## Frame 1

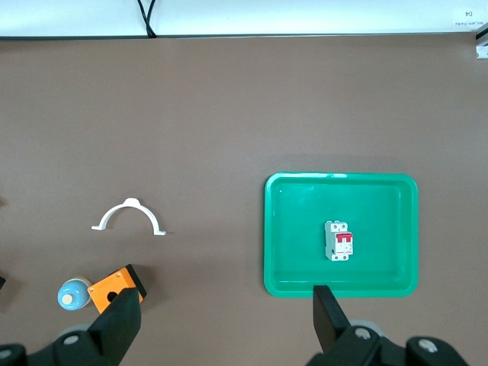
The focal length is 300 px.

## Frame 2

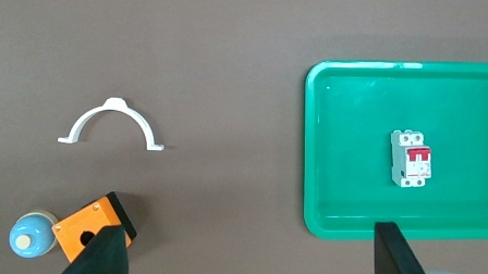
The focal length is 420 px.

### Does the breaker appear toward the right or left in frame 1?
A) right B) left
A

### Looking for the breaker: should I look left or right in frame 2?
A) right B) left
A

